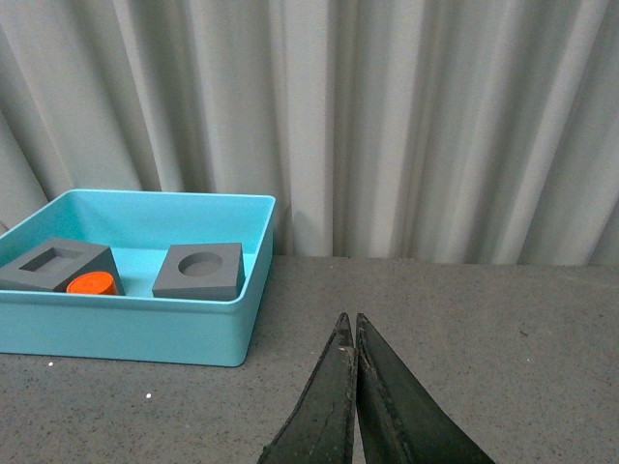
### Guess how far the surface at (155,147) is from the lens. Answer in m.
0.533

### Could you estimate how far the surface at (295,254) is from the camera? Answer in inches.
24.9

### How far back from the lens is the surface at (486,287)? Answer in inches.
21.4

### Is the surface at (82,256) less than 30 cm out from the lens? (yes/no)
No

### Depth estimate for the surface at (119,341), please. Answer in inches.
15.9

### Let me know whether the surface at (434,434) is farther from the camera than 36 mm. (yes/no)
Yes

